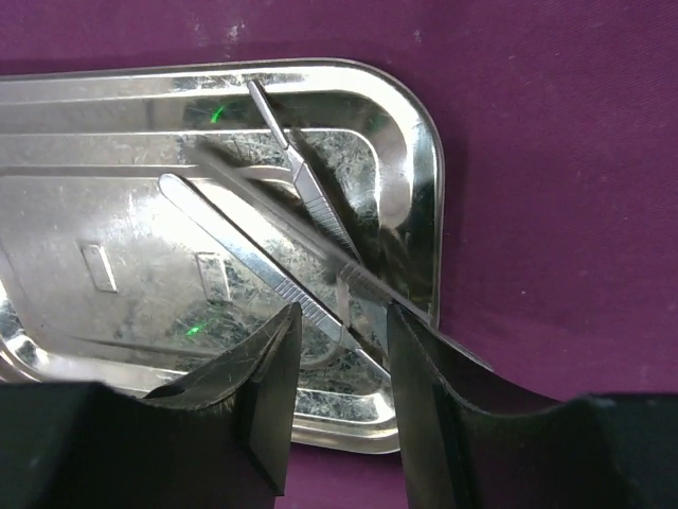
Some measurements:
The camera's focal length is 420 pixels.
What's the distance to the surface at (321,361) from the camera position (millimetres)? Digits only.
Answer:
184
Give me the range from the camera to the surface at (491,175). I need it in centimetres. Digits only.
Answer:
13.0
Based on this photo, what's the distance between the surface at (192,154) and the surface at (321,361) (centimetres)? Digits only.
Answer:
10.0
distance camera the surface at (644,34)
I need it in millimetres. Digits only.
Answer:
105
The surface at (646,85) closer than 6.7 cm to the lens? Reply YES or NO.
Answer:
NO.
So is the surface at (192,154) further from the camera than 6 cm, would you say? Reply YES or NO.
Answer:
YES.
